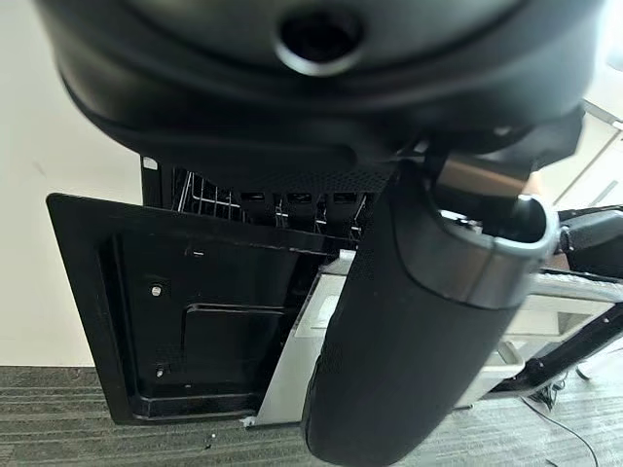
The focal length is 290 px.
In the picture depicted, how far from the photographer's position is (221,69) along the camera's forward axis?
0.05m

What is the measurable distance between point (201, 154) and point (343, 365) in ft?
0.22

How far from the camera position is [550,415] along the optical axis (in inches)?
37.03

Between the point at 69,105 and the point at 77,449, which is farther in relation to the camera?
the point at 77,449

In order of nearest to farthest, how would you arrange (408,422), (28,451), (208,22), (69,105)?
(208,22) < (408,422) < (69,105) < (28,451)

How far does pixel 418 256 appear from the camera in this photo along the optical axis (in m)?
0.06

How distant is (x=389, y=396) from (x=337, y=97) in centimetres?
7.7

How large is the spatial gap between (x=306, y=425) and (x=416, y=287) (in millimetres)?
74

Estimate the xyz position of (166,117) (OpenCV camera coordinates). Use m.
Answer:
(-0.029, -0.023, 0.053)

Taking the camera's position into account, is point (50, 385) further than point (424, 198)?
Yes

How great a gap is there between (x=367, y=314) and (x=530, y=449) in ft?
3.61

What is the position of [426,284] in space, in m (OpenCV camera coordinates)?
(0.022, 0.008, 0.064)

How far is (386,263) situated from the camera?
0.07 metres

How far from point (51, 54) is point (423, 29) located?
0.42 metres

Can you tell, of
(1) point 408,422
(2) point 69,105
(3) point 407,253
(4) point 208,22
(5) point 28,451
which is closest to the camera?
(4) point 208,22

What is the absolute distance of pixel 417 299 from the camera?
0.07 m

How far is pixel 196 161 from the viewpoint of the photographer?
0.06 m

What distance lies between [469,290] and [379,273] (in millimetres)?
20

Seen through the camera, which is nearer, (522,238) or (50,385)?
(522,238)

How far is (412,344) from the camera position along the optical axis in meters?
0.07

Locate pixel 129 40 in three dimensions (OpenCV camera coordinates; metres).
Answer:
(-0.030, -0.031, 0.044)

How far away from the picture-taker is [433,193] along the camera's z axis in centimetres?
6.1

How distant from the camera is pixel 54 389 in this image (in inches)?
23.29
